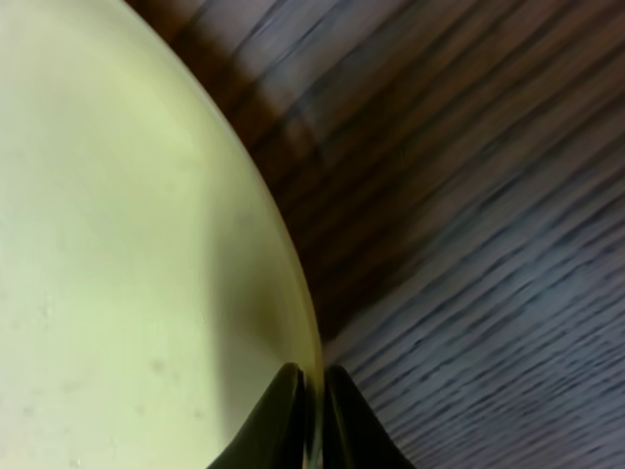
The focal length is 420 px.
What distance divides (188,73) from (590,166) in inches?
3.28

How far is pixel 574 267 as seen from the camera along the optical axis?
9.0cm

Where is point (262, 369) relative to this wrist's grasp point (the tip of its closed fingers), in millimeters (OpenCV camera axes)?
(-12, 0, 13)

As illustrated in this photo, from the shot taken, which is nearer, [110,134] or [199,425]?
[110,134]

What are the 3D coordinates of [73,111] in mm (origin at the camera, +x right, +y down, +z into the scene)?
(-53, -27, 93)

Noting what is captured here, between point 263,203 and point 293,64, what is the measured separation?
3.0 centimetres

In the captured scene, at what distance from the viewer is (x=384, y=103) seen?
0.08 m

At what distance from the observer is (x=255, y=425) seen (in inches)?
2.57

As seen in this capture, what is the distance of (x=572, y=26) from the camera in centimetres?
7.5

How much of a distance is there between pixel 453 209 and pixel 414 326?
1.16 inches

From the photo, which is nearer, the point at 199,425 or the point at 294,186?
the point at 294,186

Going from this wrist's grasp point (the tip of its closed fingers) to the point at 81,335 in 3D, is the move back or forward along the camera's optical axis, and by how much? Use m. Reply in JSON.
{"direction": "forward", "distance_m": 0.022}

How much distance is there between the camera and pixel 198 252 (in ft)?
0.33

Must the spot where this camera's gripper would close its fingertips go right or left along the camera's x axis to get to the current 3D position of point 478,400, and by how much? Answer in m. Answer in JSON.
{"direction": "right", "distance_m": 0.042}

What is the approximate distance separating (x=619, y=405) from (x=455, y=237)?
58 millimetres

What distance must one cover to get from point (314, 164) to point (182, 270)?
0.04 m

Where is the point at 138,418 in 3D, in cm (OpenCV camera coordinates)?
(-5.1, 5.4, 12.2)

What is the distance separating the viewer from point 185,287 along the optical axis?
106 millimetres

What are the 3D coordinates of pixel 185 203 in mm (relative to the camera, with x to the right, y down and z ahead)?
(-29, -7, 97)

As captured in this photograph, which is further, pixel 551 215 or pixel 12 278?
pixel 12 278

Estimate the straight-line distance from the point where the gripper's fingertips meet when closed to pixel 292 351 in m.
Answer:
0.01

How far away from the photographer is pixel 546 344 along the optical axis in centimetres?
9.7

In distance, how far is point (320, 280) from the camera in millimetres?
100

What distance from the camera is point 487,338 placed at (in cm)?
9.8
